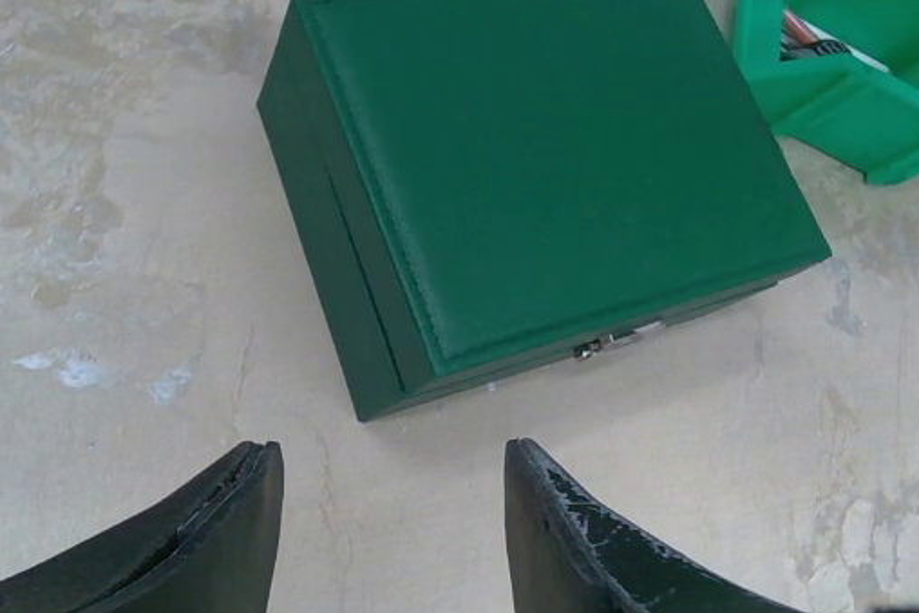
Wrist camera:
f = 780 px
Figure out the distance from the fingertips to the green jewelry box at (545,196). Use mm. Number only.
207
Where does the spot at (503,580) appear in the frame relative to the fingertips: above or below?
below
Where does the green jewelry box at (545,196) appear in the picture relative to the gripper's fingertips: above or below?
above
